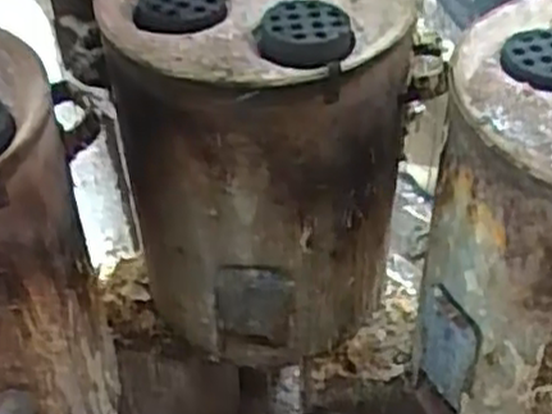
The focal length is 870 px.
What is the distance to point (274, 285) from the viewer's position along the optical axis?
1064mm

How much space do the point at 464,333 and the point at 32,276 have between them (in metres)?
0.48

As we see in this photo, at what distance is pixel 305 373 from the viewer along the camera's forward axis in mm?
1241

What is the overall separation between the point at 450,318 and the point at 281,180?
24.9 cm

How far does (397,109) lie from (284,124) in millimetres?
173

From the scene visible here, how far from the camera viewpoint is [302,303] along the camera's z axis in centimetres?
117.4

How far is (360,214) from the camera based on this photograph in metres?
1.07

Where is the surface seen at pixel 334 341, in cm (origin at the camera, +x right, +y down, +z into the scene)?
(8.3, 19.1, 122.2)

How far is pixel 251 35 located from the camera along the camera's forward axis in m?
0.97

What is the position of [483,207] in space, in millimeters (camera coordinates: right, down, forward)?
(210, 1, 881)

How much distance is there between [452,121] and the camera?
908 millimetres

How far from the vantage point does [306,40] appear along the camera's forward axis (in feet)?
3.21

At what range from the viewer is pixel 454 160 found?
91.6 cm

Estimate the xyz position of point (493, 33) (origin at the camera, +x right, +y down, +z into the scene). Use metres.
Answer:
(0.237, -0.186, 0.965)

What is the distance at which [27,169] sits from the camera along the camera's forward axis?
31.83 inches
